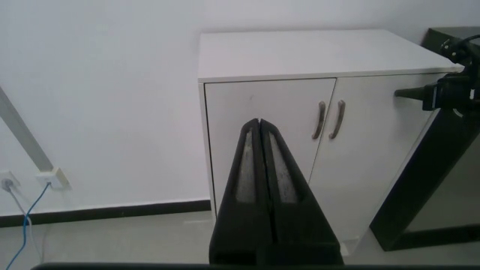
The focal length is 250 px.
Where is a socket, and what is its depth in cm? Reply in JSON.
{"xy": [54, 177], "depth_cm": 89.0}
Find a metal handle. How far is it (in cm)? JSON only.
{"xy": [334, 133], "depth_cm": 54.7}
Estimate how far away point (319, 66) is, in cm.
47.0
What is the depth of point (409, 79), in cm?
48.9
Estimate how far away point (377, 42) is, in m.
0.601
